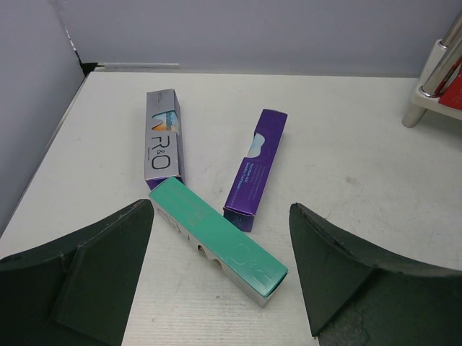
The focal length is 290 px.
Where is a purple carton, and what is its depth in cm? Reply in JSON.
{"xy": [241, 205], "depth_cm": 34.0}
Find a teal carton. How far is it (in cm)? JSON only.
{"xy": [257, 273], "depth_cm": 29.2}
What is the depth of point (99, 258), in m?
0.09
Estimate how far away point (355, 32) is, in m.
0.54
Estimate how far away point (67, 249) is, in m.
0.08
